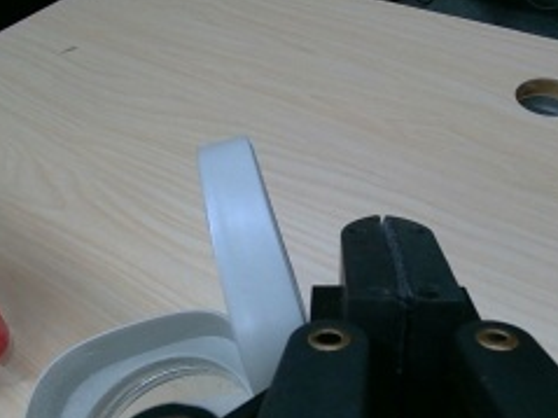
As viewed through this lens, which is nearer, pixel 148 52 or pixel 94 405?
pixel 94 405

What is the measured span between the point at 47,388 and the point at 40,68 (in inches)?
17.06

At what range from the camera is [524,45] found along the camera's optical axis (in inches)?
16.92

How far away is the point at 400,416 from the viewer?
0.081 meters

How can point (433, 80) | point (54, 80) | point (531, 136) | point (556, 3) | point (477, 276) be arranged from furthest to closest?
point (556, 3)
point (54, 80)
point (433, 80)
point (531, 136)
point (477, 276)

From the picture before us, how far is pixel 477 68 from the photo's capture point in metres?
0.417

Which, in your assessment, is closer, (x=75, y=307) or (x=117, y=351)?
(x=117, y=351)

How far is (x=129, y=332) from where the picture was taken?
0.180m

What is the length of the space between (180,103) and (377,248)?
0.375 metres

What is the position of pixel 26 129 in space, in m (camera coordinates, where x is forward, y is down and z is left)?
(0.458, -0.067, 0.212)

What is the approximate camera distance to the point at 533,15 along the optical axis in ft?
5.111

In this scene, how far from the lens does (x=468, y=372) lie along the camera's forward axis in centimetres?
6.4

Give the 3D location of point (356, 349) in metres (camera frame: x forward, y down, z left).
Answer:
(0.068, 0.019, -0.011)

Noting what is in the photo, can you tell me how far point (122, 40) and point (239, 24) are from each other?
11.9cm

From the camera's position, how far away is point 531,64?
16.14 inches

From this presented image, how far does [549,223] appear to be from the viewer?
11.77 inches

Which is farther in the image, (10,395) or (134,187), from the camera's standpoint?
(134,187)

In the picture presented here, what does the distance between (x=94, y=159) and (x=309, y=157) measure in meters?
0.170

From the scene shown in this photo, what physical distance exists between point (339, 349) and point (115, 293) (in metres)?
0.278

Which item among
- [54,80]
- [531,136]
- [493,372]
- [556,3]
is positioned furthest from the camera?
[556,3]

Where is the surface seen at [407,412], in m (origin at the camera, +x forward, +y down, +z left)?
(0.079, 0.033, -0.021)

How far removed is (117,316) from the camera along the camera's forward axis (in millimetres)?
310

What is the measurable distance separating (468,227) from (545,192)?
60mm
